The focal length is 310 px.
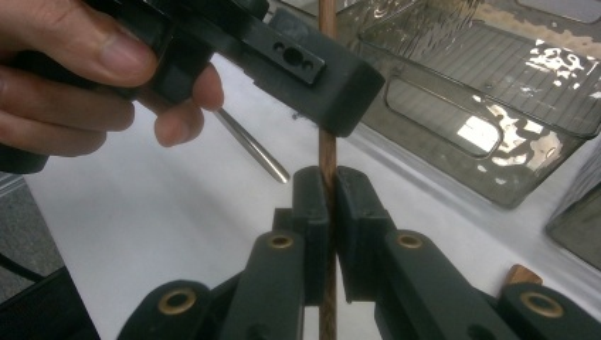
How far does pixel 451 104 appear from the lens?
7.84 inches

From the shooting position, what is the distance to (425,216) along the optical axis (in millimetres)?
218

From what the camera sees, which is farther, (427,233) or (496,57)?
(496,57)

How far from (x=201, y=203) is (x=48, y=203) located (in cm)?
11.5

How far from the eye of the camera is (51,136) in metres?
0.127

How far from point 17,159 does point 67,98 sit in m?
0.036

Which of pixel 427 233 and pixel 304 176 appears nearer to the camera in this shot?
pixel 304 176

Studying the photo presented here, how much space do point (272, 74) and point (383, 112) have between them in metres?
0.168

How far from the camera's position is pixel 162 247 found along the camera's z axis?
0.672 feet

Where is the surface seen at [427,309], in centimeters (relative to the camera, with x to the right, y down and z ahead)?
(2.0, 2.2, 4.8)

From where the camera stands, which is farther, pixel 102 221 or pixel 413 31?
pixel 413 31

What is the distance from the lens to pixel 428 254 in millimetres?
63

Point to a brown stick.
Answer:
[326,152]

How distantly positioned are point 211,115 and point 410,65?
0.176 m

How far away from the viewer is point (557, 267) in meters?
0.194

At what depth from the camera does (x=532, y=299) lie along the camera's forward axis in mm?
53

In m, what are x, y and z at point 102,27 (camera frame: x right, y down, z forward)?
(-0.066, -0.048, 0.103)

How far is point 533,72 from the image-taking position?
1.040 ft
